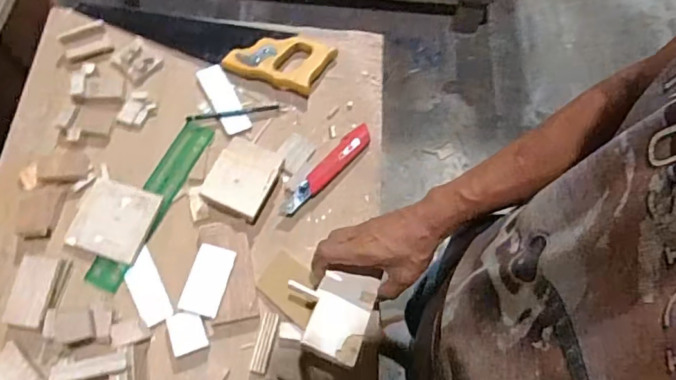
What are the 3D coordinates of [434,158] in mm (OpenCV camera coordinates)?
(306, -98, 1588)

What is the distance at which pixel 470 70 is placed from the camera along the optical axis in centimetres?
173.3

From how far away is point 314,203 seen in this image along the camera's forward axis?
26.79 inches

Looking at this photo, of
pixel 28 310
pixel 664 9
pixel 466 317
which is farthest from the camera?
pixel 664 9

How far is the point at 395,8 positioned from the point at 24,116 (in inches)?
55.70

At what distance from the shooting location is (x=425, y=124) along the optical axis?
5.395 ft

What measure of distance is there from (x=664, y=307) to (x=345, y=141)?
0.506m

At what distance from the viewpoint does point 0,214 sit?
0.657m

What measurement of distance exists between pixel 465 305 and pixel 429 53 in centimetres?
149.3

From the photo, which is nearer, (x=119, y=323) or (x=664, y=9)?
(x=119, y=323)

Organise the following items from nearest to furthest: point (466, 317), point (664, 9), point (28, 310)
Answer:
point (466, 317) < point (28, 310) < point (664, 9)

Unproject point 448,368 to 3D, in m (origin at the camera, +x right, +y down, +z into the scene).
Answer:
(0.087, 0.141, 0.396)

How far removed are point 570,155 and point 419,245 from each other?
0.170m

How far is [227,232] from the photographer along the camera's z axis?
64.5cm

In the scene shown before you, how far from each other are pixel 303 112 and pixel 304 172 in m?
0.101

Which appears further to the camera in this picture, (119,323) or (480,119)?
(480,119)

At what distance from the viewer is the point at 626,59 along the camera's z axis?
5.932 feet

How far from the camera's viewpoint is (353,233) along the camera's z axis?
55.3cm

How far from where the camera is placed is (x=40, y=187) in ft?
2.122

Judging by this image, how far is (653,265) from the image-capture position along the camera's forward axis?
0.248 meters

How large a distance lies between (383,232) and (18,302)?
43.2 centimetres

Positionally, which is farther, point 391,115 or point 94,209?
point 391,115

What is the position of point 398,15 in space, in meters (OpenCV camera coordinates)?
(0.223, -0.642, 1.842)
